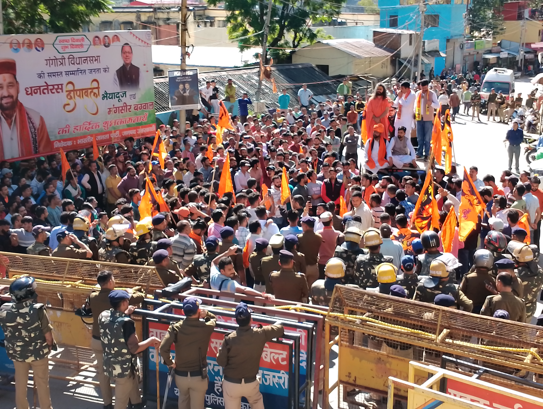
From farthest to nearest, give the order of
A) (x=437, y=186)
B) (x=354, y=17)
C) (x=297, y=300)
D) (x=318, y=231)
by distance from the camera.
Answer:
(x=354, y=17)
(x=437, y=186)
(x=318, y=231)
(x=297, y=300)

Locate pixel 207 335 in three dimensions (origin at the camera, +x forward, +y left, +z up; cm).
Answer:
(569, 60, -123)

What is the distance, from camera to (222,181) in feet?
36.9

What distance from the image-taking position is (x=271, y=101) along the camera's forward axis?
2711 centimetres

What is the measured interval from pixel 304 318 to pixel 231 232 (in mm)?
2056

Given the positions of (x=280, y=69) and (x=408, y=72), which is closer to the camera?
(x=280, y=69)

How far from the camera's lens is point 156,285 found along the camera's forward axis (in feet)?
22.4

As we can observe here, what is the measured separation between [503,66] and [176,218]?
47.7 metres

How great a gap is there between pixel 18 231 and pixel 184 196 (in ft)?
8.97

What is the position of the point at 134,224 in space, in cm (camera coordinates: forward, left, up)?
(926, 208, -31)

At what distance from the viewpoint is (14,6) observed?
17375 millimetres

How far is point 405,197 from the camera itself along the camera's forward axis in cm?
1031

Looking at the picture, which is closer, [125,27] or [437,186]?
[437,186]

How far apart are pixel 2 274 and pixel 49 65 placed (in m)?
8.28

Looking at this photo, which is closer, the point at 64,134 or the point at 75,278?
the point at 75,278

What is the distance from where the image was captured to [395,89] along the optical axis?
85.6ft

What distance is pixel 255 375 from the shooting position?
5.63 meters

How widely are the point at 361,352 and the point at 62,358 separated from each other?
12.0 ft

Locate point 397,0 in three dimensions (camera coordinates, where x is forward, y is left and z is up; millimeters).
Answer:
(51812, -10750, 17380)

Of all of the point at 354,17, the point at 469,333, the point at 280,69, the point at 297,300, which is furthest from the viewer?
the point at 354,17

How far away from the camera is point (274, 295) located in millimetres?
7059

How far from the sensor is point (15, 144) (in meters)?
14.0

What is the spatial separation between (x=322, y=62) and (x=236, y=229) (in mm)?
27531
